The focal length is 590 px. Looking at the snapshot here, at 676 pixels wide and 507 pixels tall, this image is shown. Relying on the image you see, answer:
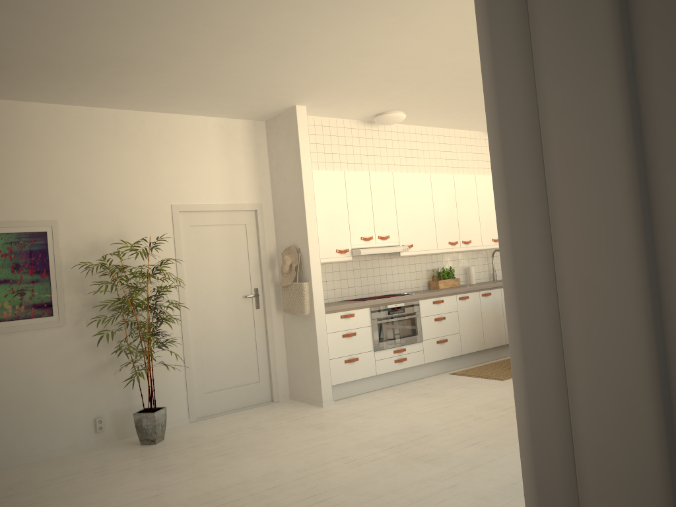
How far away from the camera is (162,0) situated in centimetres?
332

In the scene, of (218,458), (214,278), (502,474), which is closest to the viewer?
(502,474)

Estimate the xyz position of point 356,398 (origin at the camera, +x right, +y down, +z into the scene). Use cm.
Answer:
(18, 148, 579)

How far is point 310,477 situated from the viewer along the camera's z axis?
12.1 feet

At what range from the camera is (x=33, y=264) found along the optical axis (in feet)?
15.6

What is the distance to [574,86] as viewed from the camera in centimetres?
49

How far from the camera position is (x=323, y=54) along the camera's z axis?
172 inches

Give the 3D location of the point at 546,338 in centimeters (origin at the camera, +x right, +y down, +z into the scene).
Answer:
(21, 9, 58)

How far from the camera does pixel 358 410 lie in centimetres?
528

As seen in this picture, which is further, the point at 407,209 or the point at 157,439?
the point at 407,209

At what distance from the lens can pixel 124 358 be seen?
5.11 metres

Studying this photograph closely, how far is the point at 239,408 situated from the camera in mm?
5734

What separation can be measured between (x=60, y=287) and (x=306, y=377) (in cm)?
238

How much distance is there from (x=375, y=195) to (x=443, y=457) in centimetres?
331

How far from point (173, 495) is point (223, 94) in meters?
3.23

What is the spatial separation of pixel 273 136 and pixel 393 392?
9.42 ft

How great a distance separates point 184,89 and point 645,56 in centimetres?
485

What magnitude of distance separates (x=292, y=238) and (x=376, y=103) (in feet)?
5.21

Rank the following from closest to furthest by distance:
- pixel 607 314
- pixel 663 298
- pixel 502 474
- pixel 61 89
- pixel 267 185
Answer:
1. pixel 663 298
2. pixel 607 314
3. pixel 502 474
4. pixel 61 89
5. pixel 267 185

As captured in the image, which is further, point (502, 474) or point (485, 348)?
point (485, 348)

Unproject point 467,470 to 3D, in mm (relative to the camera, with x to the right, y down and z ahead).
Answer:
(791, 1349, 3571)

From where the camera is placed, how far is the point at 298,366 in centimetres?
586

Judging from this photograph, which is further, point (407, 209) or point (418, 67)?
point (407, 209)
